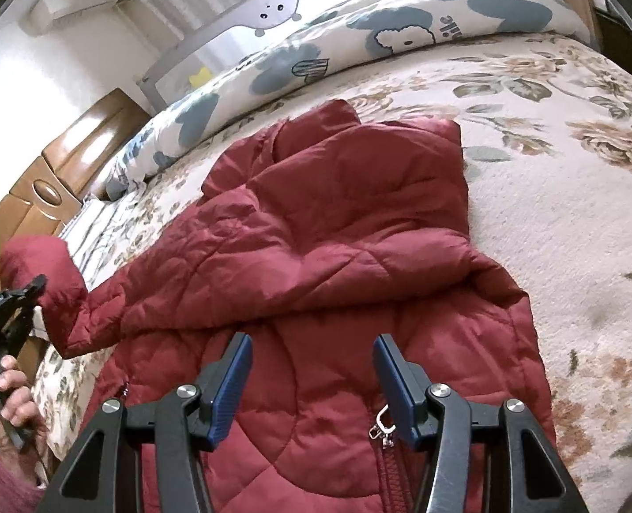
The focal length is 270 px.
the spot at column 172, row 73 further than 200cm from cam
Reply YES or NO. NO
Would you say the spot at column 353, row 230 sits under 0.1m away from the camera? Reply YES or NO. NO
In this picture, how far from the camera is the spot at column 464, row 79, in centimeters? 34.3cm
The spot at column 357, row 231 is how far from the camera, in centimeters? 19.4cm
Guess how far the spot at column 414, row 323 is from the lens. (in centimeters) 15.0cm
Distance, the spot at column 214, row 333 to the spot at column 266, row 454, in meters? 0.118m
